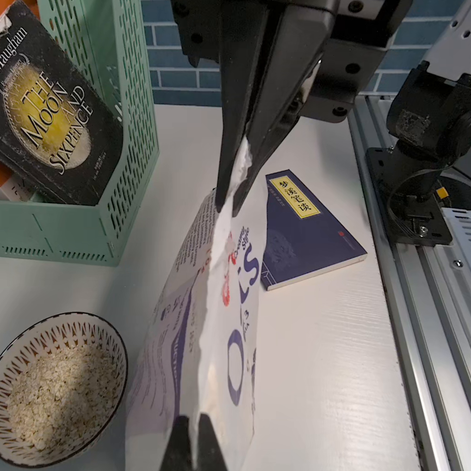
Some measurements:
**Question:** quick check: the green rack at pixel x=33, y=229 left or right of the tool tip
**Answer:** Left.

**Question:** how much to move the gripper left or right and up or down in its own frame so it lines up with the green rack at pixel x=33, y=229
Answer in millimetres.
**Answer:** 181 mm left, then 60 mm down.

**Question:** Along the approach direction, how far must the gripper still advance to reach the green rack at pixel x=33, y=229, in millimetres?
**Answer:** ~262 mm.

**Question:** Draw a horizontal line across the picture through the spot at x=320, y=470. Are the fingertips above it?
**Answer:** Yes.

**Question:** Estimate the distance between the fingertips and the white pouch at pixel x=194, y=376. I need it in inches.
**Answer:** ~0.8 in.

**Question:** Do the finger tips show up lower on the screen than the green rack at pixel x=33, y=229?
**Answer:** Yes.

